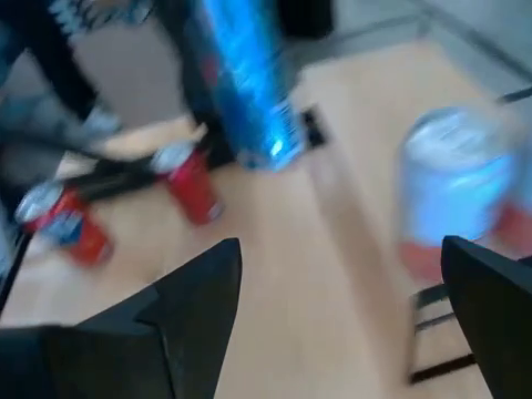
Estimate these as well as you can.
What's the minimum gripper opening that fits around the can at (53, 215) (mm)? I'd estimate 60 millimetres.
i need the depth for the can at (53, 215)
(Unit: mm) It's about 449 millimetres away.
